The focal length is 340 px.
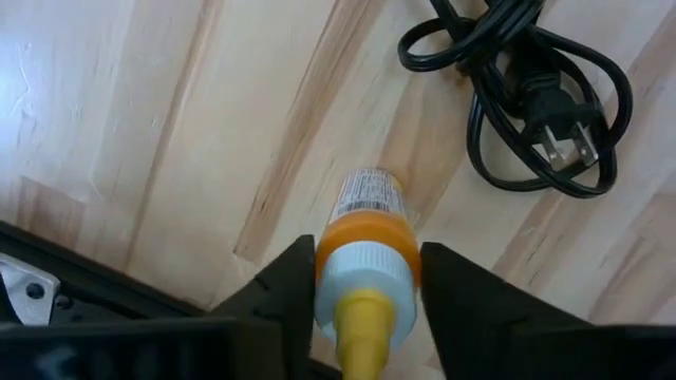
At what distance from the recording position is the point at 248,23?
0.161 metres

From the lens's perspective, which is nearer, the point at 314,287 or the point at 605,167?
the point at 314,287

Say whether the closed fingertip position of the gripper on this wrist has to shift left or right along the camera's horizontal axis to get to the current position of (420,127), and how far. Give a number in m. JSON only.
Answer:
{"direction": "right", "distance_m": 0.030}

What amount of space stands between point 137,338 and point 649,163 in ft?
0.731

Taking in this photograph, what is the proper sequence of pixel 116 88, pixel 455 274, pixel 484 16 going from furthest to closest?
pixel 116 88 > pixel 484 16 > pixel 455 274

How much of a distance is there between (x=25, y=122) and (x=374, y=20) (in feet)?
0.636

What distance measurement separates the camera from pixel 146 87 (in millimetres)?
174

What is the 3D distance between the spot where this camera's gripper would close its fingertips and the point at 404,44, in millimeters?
87

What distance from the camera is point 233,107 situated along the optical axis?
17.3 centimetres

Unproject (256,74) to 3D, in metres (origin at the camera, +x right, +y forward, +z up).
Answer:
(-0.042, 0.167, 0.059)

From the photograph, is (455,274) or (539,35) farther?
(539,35)

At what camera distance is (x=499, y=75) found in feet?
0.458

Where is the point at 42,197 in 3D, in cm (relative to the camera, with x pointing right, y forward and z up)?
(-17.5, 19.8, -0.3)

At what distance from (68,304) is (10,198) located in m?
0.076

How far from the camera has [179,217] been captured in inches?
7.70

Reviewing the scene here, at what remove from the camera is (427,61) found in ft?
0.433

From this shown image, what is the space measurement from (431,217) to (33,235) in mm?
237

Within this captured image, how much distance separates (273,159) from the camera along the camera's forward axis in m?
0.180

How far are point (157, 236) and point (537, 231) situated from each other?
0.214 m

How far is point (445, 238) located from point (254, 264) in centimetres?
11.1

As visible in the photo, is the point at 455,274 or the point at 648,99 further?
the point at 648,99

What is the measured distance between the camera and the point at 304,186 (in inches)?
7.23

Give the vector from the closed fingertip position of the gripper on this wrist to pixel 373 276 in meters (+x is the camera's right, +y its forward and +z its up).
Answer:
(-0.002, -0.022, -0.002)

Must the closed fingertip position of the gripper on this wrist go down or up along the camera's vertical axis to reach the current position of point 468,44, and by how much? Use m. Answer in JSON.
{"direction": "up", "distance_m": 0.076}

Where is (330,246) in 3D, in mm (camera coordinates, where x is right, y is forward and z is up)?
(-3, 101, -16)

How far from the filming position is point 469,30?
0.456ft

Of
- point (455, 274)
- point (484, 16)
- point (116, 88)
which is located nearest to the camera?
point (455, 274)
